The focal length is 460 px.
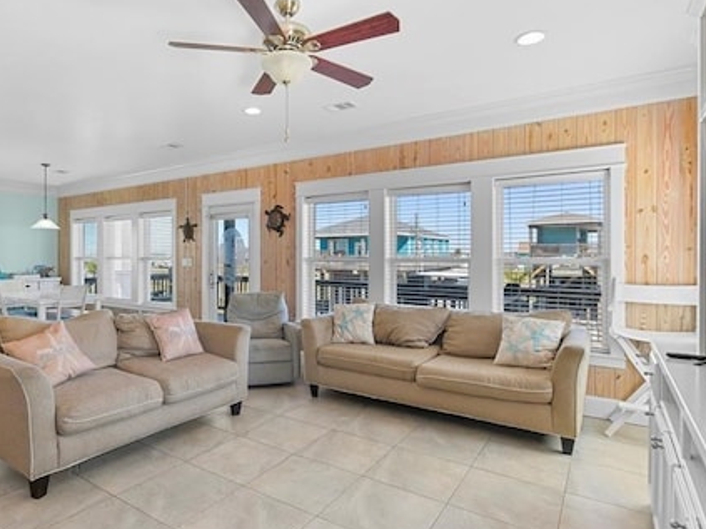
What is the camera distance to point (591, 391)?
3.97 m

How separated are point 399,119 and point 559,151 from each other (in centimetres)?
139

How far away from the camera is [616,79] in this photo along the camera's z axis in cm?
366

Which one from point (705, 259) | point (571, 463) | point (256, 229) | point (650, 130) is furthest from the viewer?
point (256, 229)

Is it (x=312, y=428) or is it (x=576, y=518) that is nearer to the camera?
(x=576, y=518)

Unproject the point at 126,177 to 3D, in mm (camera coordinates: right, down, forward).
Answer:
(-3612, -1375, 6832)

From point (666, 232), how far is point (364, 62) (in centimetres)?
253

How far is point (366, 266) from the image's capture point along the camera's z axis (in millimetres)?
5015

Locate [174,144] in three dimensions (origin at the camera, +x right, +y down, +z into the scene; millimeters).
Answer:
(-2069, -1380, 5033)

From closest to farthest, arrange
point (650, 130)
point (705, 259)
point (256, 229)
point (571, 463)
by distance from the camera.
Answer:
point (705, 259)
point (571, 463)
point (650, 130)
point (256, 229)

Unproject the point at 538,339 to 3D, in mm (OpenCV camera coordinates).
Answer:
(1262, 527, 3434)

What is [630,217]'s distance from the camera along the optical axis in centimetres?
381

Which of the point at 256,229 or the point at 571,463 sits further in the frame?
the point at 256,229

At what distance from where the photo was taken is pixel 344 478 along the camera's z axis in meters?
2.63

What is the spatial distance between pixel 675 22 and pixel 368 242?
287 centimetres

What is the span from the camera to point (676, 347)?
2708mm

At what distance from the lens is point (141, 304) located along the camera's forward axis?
6.90 meters

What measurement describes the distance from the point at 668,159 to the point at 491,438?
239cm

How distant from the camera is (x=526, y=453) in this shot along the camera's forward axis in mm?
3122

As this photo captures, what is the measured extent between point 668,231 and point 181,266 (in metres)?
5.47

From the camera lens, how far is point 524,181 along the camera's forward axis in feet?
13.8

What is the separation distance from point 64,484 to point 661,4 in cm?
408

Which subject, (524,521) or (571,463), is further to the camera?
(571,463)
